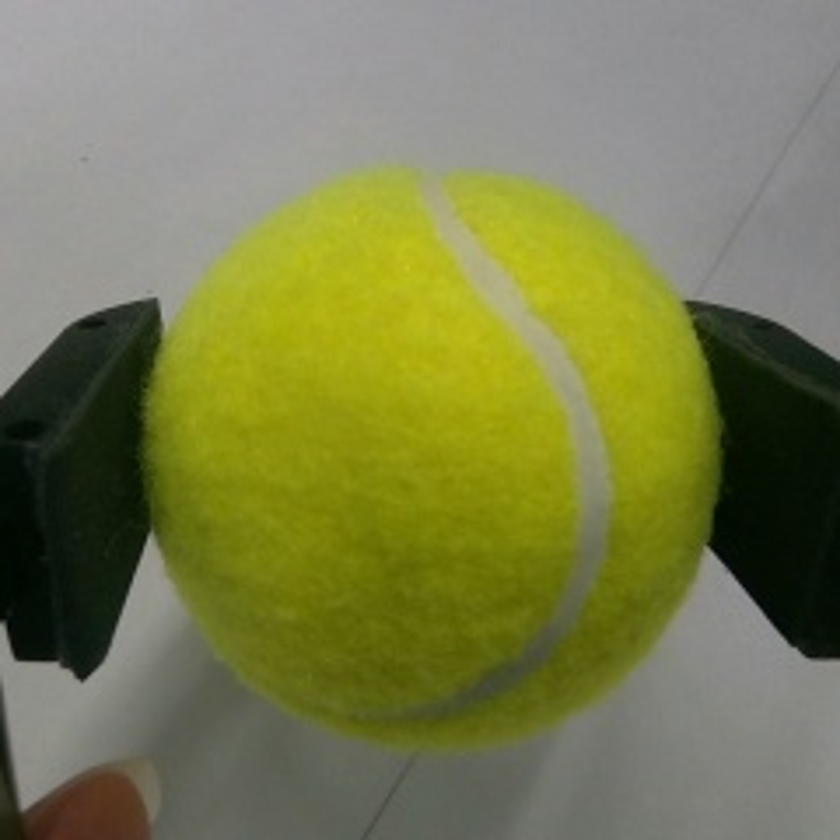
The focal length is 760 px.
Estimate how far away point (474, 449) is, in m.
0.073
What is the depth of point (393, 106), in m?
0.206
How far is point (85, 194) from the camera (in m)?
0.176
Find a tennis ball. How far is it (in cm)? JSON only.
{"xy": [432, 411], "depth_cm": 7.3}
